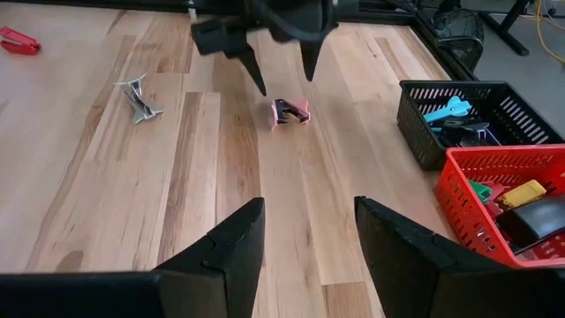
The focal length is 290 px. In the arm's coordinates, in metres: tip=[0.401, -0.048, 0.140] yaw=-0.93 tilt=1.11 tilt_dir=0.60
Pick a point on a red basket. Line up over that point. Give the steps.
Red basket: at (508, 166)
Going straight down, the gripper lands at: (284, 316)
Error right in the image: about 0.230 m
Error up in the image: about 0.136 m
Image right, in the arm's axes = (cos(yaw), sin(yaw)) = (cos(-0.93), sin(-0.93)) = (0.598, -0.802)
Image up, in the arm's axes = (-sin(yaw), cos(yaw)) = (0.802, 0.598)
Move = error right * image right + error up * image up = 0.230 * (0.598, -0.802) + 0.136 * (0.802, 0.598) = (0.247, -0.103) m
Goal = tip + move = (0.401, -0.048) + (0.247, -0.103) = (0.648, -0.151) m
Distance to move = sqrt(0.247^2 + (-0.103)^2) = 0.268 m
Lined up already (within 0.02 m)? 0.268 >= 0.02, so no
